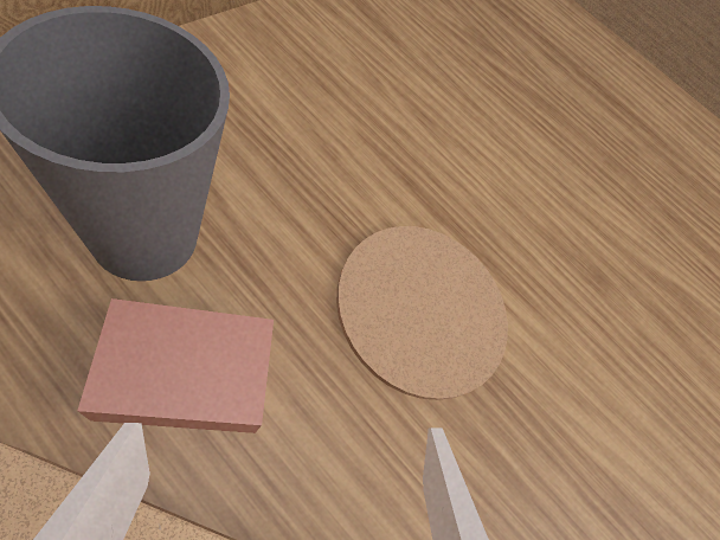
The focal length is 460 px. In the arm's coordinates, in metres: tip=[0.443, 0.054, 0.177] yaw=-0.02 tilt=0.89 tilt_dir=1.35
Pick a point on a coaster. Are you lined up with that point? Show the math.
Coaster: at (422, 313)
Where the gripper would land if lowered straight down: (243, 476)
Gap right in the image ≈ 0.082 m
Gap up in the image ≈ 0.080 m
Image right, in the arm's axes = (cos(yaw), sin(yaw)) = (cos(-0.02), sin(-0.02)) = (1.000, -0.020)
Image up, in the arm's axes = (-sin(yaw), cos(yaw)) = (0.020, 1.000)
Move = gap right · image right + gap up · image up = 0.082 · (1.000, -0.020) + 0.080 · (0.020, 1.000) = (0.084, 0.078) m
New position = tip + move = (0.443, 0.054) + (0.084, 0.078) = (0.527, 0.132) m
Distance to move = √(0.084² + 0.078²) = 0.115 m
Lined up (within 0.02 m)? 0.115 ≥ 0.02, so no
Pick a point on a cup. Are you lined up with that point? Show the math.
Cup: at (114, 115)
Where the gripper would land if lowered straight down: (243, 476)
Gap right in the image ≈ -0.072 m
Gap up in the image ≈ 0.128 m
Image right, in the arm's axes = (cos(yaw), sin(yaw)) = (cos(-0.02), sin(-0.02)) = (1.000, -0.020)
Image up, in the arm's axes = (-sin(yaw), cos(yaw)) = (0.020, 1.000)
Move = gap right · image right + gap up · image up = -0.072 · (1.000, -0.020) + 0.128 · (0.020, 1.000) = (-0.069, 0.129) m
New position = tip + move = (0.443, 0.054) + (-0.069, 0.129) = (0.374, 0.183) m
Distance to move = √((-0.069)² + 0.129²) = 0.146 m
Lined up (within 0.02 m)? 0.146 ≥ 0.02, so no
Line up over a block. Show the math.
Block: at (179, 368)
Where the gripper would land if lowered straight down: (243, 476)
Gap right in the image ≈ -0.031 m
Gap up in the image ≈ 0.035 m
Image right, in the arm's axes = (cos(yaw), sin(yaw)) = (cos(-0.02), sin(-0.02)) = (1.000, -0.020)
Image up, in the arm's axes = (-sin(yaw), cos(yaw)) = (0.020, 1.000)
Move = gap right · image right + gap up · image up = -0.031 · (1.000, -0.020) + 0.035 · (0.020, 1.000) = (-0.030, 0.036) m
New position = tip + move = (0.443, 0.054) + (-0.030, 0.036) = (0.413, 0.090) m
Distance to move = √((-0.030)² + 0.036²) = 0.047 m
Lined up already (within 0.02 m)? 0.047 ≥ 0.02, so no
